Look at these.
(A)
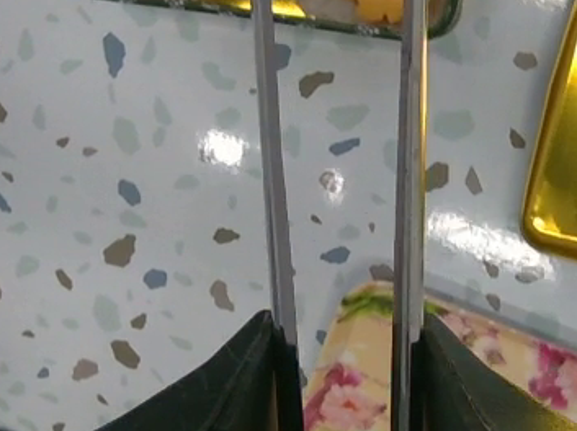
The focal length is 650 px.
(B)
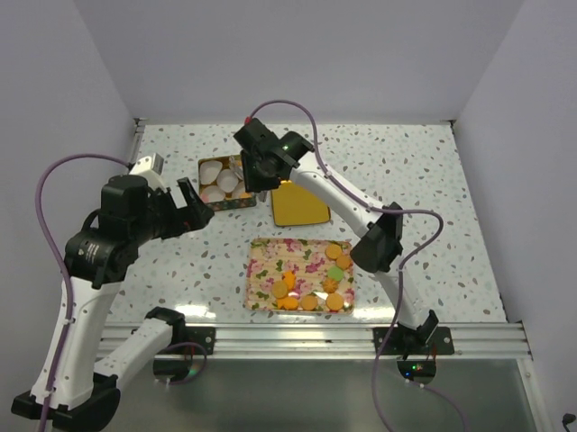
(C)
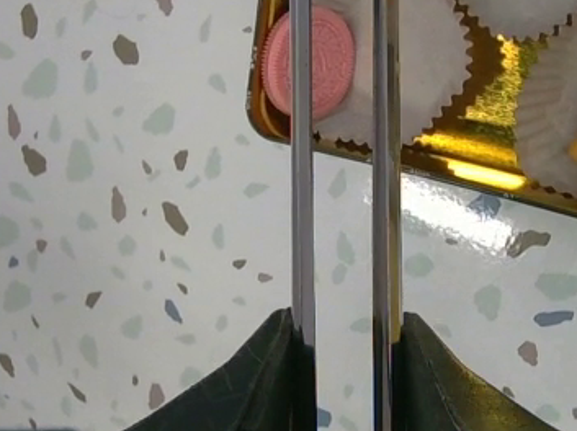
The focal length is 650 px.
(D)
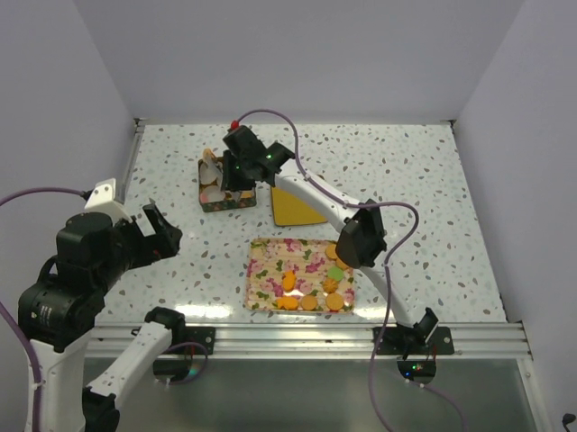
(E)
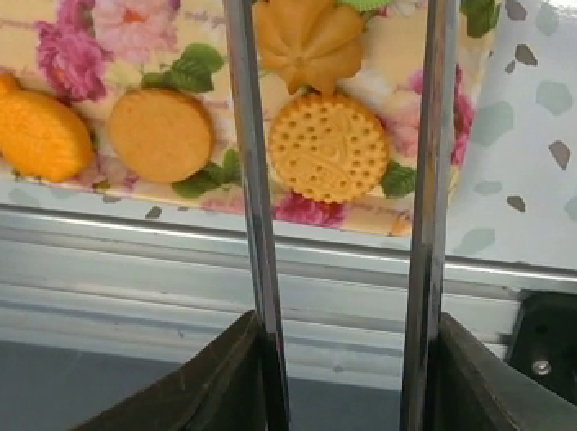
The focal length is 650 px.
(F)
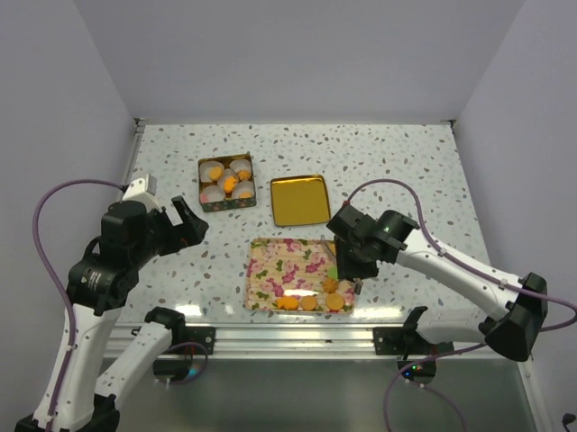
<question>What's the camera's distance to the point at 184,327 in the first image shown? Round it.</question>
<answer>15 inches</answer>
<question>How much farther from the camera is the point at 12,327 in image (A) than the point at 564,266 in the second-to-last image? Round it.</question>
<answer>5 inches</answer>
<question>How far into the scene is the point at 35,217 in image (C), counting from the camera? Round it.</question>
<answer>17 inches</answer>
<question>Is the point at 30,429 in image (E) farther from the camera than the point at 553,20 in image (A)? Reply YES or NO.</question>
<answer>YES</answer>
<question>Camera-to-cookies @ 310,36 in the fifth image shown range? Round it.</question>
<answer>9 inches</answer>
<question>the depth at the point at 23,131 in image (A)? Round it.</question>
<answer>15 inches</answer>
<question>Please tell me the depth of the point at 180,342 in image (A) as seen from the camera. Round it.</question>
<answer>15 inches</answer>
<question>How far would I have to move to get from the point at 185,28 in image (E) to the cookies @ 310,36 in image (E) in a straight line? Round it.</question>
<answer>2 inches</answer>
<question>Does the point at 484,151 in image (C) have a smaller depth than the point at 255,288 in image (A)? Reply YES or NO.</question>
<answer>YES</answer>
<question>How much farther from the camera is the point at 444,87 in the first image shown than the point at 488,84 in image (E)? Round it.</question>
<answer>2 inches</answer>
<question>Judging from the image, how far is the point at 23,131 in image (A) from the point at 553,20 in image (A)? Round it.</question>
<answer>11 inches</answer>
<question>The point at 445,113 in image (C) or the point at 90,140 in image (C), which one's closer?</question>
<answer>The point at 445,113 in image (C)</answer>
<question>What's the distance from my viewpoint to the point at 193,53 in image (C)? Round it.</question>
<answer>13 inches</answer>
